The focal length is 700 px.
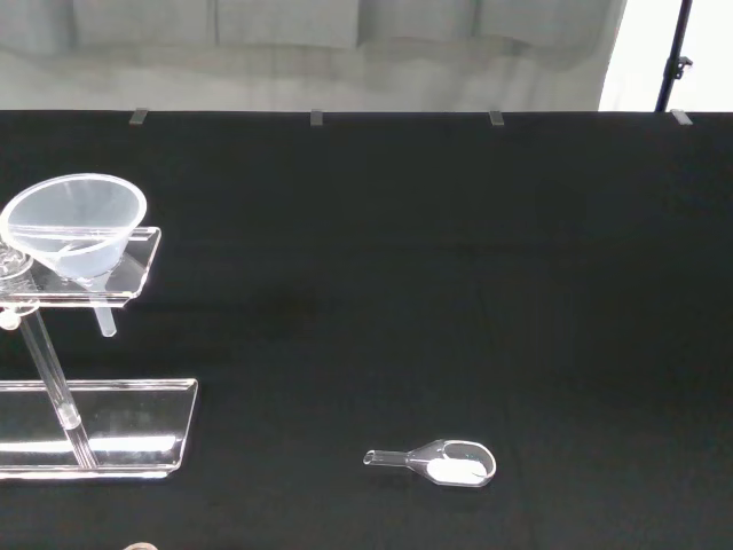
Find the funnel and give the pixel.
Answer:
[76,225]

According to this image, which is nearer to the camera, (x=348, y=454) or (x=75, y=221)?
(x=75, y=221)

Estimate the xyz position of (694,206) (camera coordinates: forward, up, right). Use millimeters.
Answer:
(884, 87, 406)

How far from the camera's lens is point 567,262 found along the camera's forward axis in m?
0.793

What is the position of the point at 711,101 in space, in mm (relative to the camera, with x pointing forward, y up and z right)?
(1346, 334, 651)

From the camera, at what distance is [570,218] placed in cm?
86.0

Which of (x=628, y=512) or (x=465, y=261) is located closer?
(x=628, y=512)

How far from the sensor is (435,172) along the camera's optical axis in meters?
0.935

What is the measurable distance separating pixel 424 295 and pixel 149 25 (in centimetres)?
79.6

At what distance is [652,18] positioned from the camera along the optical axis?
4.138ft

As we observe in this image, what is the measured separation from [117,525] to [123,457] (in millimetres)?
60

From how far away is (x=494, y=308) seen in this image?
0.732m

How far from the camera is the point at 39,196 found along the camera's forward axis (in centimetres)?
47.1

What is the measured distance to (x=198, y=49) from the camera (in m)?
1.269

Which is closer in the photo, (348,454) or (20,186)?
(348,454)

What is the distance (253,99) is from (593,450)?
97.6 centimetres

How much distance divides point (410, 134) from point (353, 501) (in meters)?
0.602

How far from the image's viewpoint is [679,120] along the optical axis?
1061 mm
